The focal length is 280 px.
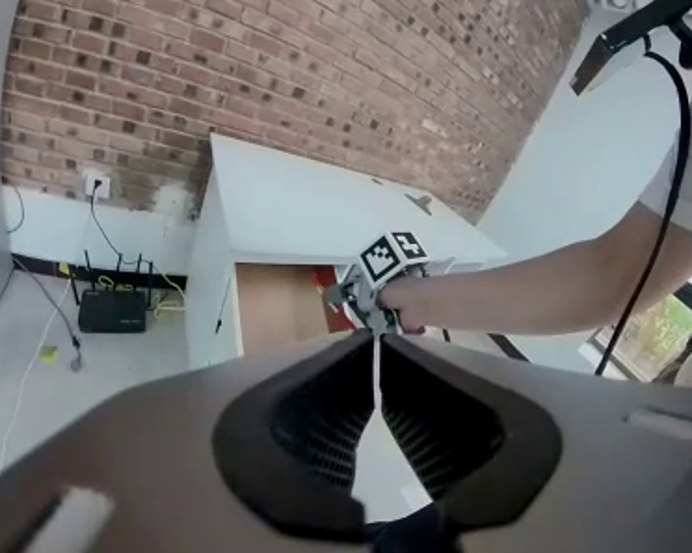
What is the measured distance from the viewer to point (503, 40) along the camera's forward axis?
0.998 meters

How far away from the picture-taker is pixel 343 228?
30.08 inches

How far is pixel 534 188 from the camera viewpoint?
1.707 meters

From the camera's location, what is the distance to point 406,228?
965 mm

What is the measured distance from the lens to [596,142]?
51.49 inches

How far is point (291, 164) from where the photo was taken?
944mm

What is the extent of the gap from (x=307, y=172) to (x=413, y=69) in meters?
0.675

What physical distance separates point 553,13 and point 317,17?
159.5 cm

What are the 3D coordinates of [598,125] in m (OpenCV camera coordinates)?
(1.715, -0.915, 1.268)

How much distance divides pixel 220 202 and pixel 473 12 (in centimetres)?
138.3

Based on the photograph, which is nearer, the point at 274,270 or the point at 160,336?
the point at 274,270

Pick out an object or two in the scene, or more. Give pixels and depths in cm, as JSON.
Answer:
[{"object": "drawer", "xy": [279, 302], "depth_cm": 77.6}]

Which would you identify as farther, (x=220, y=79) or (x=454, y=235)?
(x=454, y=235)

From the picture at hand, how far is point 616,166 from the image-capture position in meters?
1.245

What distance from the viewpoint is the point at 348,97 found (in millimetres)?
969

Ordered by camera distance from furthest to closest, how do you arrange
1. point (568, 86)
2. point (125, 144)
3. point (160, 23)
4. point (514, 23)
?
1. point (568, 86)
2. point (514, 23)
3. point (125, 144)
4. point (160, 23)

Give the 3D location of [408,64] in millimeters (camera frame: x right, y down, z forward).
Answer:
(257, -893, 945)

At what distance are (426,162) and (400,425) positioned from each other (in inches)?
59.96
